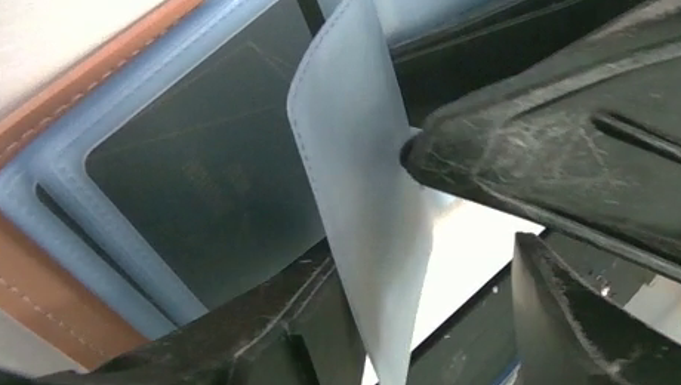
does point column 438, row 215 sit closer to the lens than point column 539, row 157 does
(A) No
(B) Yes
(A) No
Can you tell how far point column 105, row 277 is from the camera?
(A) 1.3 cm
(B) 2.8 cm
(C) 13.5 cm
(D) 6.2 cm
(C) 13.5 cm
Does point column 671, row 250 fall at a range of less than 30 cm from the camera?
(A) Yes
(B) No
(A) Yes
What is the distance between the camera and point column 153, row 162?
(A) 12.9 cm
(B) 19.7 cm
(A) 12.9 cm
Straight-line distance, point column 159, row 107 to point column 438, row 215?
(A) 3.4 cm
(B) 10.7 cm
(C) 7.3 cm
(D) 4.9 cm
(B) 10.7 cm
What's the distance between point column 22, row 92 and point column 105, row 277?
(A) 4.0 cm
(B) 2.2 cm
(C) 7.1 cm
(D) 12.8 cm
(A) 4.0 cm
